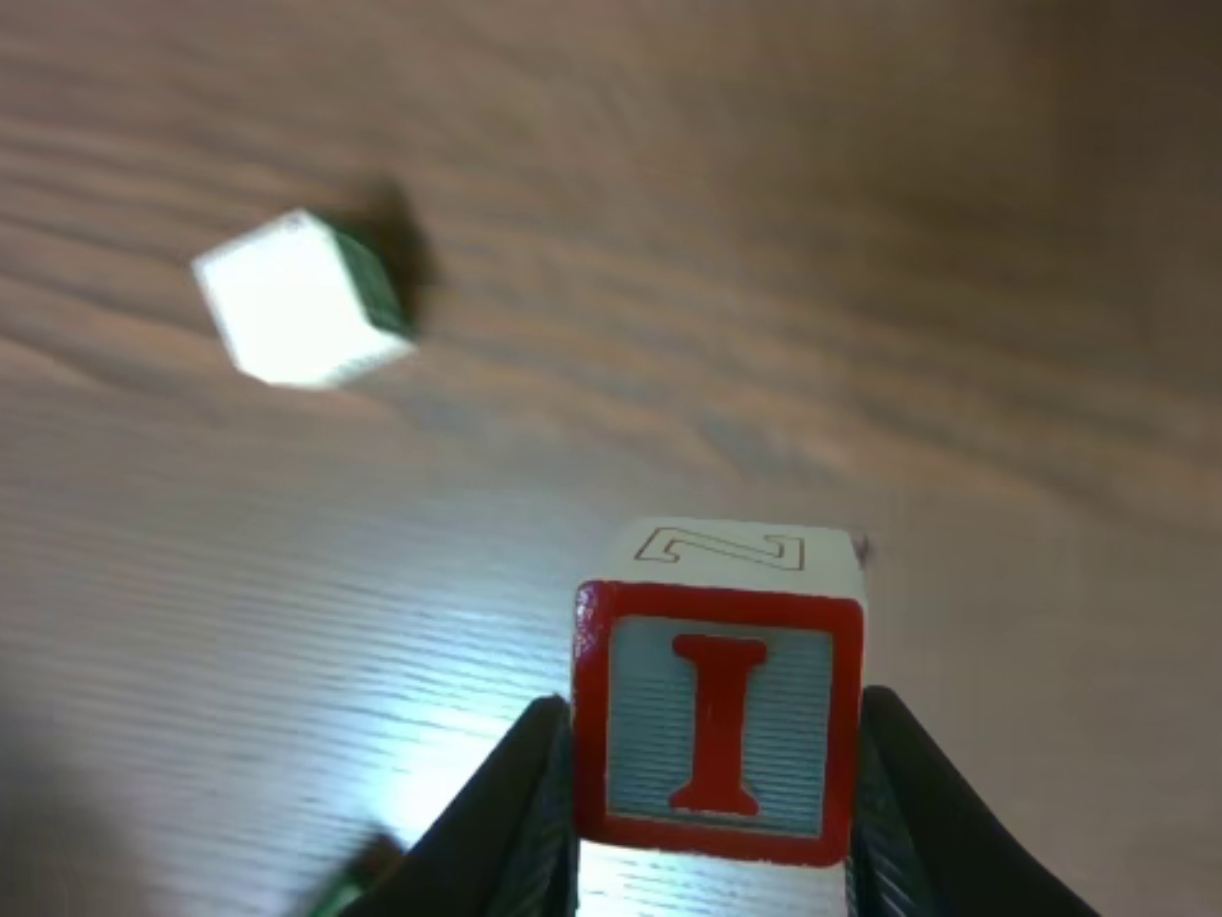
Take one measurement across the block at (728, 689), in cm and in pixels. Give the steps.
Physical span ≈ 2.8 cm
Endpoints: (574, 678), (858, 699)
Span in pixels = √((858 − 574)² + (699 − 678)²) = 285 px
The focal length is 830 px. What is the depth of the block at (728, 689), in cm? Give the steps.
Depth = focal length × physical span / span in pixels = 830 × 2.8 / 285 = 8.2 cm
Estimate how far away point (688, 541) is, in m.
0.099
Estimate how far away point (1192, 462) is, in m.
0.210
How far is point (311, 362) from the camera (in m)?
0.192
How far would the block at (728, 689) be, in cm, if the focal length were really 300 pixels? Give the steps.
Depth = focal length × physical span / span in pixels = 300 × 2.8 / 285 = 2.9 cm
